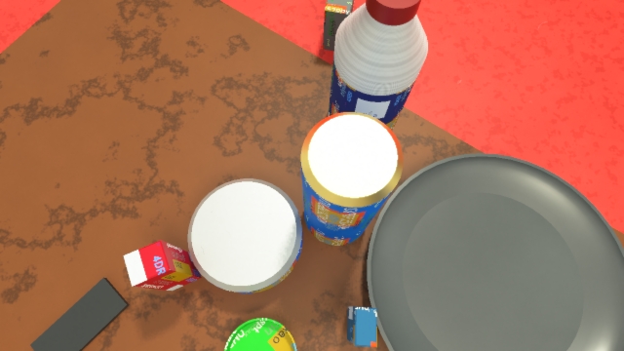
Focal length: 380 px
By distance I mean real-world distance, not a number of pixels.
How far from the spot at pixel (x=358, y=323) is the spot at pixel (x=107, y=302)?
19.3 cm
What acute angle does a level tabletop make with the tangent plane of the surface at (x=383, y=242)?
28°
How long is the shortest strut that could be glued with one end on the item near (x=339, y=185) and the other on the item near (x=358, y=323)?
4.7 cm
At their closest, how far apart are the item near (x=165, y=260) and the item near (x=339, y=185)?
9.3 cm
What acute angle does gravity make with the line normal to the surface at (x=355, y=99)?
90°
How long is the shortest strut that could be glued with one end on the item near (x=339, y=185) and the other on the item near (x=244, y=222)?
0.4 cm
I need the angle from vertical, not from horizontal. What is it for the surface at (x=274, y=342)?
90°
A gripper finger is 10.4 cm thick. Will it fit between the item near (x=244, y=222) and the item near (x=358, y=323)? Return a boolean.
False
